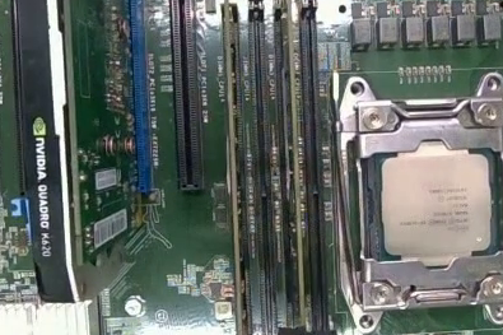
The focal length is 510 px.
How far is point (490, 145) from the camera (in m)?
0.198
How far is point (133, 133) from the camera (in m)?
0.185
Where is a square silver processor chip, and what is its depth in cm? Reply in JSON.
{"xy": [437, 199], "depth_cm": 19.7}
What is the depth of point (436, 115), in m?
0.199
